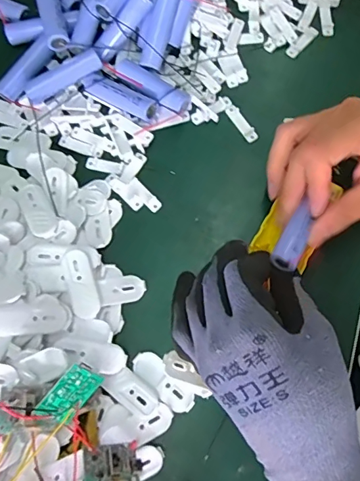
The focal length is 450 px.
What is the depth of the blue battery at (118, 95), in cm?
36.9
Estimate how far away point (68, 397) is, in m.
0.269
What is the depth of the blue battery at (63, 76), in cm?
37.6
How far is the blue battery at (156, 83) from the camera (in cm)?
37.5
